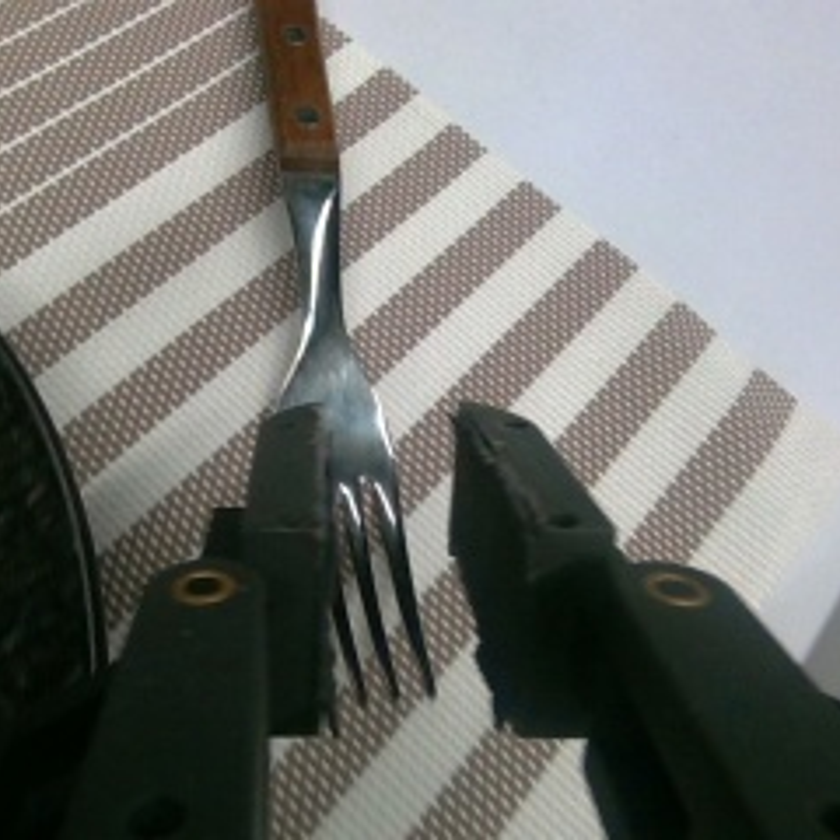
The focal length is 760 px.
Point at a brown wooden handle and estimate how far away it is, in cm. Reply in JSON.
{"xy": [302, 117], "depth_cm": 16.8}
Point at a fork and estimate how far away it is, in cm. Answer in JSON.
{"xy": [327, 383], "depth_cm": 15.1}
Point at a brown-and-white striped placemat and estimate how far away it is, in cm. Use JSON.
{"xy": [43, 127], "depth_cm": 16.7}
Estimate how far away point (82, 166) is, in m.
0.164
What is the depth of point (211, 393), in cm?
14.7
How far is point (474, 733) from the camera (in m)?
0.129
